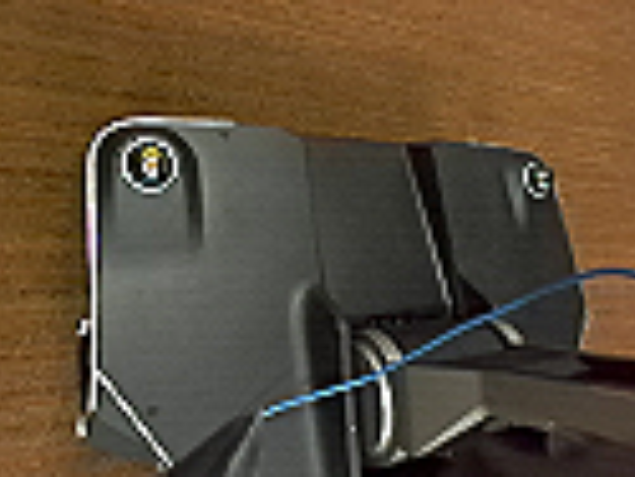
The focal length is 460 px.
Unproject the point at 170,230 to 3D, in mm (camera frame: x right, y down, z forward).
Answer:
(-146, -8, 463)

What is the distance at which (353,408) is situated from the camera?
44.1 cm

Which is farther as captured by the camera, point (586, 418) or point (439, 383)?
point (439, 383)

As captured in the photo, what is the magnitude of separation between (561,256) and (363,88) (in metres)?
0.414

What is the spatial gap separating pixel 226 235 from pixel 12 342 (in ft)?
1.240

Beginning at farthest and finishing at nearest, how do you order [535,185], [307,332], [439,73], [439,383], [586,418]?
[439,73] > [535,185] > [307,332] > [439,383] > [586,418]

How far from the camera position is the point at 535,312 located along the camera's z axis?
0.621 meters

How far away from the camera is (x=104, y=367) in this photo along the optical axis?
1.360ft

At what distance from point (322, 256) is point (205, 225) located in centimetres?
14.4

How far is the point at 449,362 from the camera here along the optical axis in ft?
1.251

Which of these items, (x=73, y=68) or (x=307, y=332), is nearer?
(x=307, y=332)

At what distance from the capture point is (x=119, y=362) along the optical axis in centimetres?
42.0

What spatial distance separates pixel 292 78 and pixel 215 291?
0.435 meters

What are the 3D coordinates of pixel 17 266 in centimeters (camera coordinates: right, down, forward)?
(-41.4, 3.9, 64.9)

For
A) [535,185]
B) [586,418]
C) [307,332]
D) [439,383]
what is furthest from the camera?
[535,185]

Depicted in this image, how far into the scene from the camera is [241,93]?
72.8cm

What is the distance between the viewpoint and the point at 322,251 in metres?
0.550

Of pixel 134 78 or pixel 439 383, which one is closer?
pixel 439 383

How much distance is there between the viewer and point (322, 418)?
1.468 ft

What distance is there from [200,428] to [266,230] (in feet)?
0.669

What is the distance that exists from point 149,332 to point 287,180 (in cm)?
21.6

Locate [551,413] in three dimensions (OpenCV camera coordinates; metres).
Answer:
(0.138, 0.104, 0.269)

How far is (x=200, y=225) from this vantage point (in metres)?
0.475
